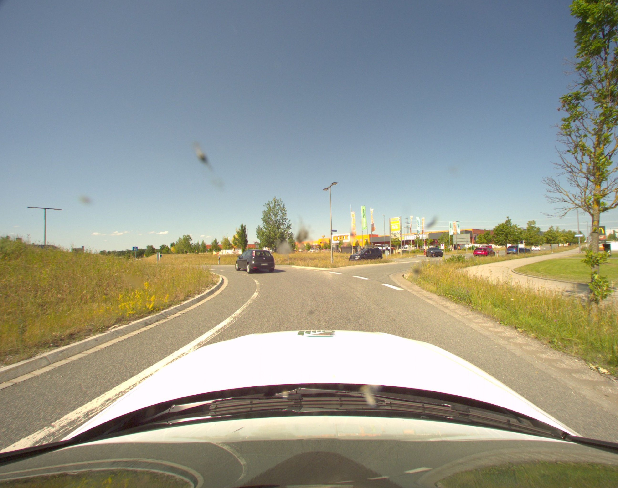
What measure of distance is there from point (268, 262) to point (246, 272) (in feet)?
6.14

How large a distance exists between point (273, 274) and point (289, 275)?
1.35 metres

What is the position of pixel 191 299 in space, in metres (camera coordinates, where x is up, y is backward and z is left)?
(-1.54, -6.32, 3.32)

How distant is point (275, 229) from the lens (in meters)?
40.8

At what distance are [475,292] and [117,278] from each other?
36.6 ft

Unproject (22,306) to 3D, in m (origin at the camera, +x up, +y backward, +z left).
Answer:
(-1.23, -4.50, 5.66)

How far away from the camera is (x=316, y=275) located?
12.5 m

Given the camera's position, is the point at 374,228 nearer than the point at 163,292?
No

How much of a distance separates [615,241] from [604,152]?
60864mm

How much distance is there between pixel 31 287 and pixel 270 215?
37204mm

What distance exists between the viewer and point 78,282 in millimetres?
6645

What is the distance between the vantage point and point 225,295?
722 cm

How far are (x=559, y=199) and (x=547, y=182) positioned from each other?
0.37 meters

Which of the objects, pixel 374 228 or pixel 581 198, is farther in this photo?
pixel 374 228

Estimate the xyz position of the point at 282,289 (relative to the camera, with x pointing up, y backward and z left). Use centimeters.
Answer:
(-166, -832, 111)

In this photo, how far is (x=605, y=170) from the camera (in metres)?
4.08

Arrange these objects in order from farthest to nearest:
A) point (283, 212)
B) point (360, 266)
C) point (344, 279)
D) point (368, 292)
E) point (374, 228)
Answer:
1. point (374, 228)
2. point (283, 212)
3. point (360, 266)
4. point (344, 279)
5. point (368, 292)

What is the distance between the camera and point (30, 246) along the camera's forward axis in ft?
29.1

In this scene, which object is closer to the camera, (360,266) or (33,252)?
(33,252)

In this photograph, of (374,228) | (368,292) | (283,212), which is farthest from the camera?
(374,228)

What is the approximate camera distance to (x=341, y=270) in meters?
15.6

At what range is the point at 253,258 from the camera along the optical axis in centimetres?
1377

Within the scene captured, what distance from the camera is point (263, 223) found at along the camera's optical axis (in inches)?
1666
